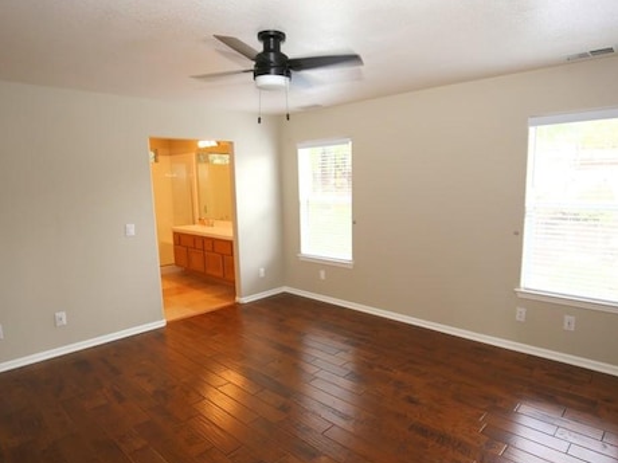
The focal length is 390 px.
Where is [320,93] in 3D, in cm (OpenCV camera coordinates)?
(13, -139, 396)

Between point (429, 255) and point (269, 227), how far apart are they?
2374 mm

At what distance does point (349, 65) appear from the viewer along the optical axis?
2.20 metres

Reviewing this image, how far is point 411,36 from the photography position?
242cm

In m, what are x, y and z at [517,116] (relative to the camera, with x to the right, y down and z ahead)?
(1.82, -1.00, 3.29)

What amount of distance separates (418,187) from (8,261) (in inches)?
152

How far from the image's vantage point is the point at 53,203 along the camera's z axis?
3757 mm

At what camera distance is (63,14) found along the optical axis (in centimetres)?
212

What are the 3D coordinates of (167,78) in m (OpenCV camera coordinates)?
(-1.17, -1.28, 3.38)

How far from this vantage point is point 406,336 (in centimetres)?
393

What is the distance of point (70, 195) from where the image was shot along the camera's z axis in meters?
3.85

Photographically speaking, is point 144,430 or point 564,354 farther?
point 564,354

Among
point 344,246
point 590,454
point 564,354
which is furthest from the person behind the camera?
point 344,246

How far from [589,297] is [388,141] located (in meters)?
2.40

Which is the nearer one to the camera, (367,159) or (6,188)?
(6,188)

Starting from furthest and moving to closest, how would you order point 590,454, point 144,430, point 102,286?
1. point 102,286
2. point 144,430
3. point 590,454

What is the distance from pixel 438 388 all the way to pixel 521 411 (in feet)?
1.90

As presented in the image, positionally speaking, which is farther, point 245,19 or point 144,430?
point 144,430

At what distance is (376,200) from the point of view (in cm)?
444

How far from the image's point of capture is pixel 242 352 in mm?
3722

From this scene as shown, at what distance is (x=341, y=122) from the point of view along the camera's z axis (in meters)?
4.69

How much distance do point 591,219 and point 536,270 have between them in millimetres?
615

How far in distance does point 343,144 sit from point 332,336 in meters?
2.28
